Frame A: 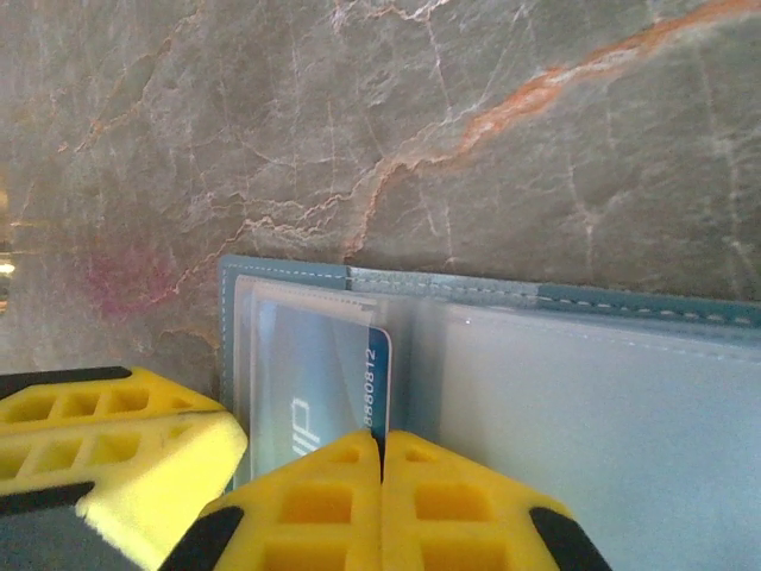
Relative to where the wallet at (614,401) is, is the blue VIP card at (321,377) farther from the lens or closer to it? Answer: Farther
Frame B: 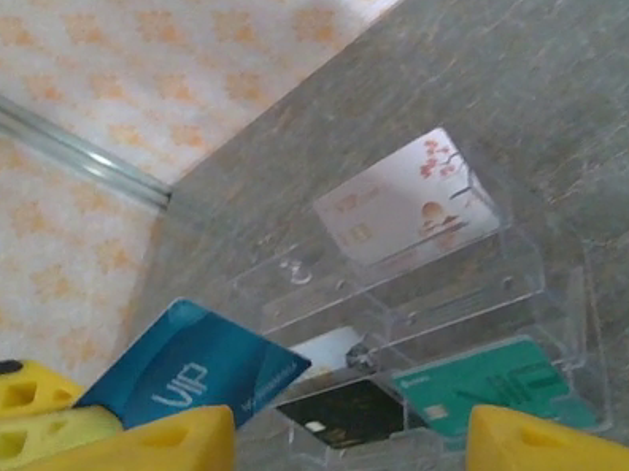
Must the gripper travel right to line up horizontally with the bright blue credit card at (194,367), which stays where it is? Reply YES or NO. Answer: NO
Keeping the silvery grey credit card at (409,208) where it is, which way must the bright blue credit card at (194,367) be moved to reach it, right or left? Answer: Right
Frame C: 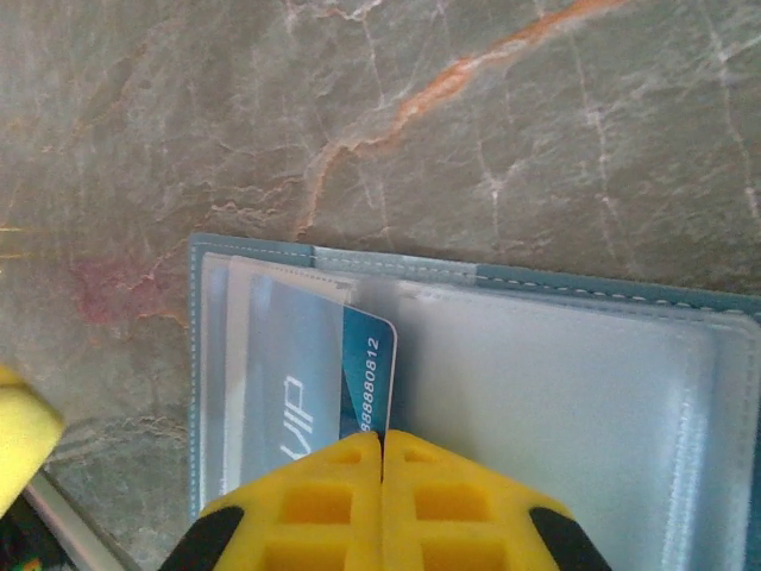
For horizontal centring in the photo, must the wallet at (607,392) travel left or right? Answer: Left
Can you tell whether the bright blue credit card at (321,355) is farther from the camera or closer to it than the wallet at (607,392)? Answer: Farther
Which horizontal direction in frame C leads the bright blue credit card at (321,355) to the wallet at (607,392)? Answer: Right
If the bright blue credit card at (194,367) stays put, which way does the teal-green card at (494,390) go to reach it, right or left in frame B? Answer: Left
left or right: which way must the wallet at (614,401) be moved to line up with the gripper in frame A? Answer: Left
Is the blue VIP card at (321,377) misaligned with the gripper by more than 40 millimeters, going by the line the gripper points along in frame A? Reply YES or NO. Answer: NO
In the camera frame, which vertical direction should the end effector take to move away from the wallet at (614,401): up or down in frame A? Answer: Down
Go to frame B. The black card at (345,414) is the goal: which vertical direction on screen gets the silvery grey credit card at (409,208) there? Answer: Down
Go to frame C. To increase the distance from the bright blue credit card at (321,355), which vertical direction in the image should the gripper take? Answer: Down
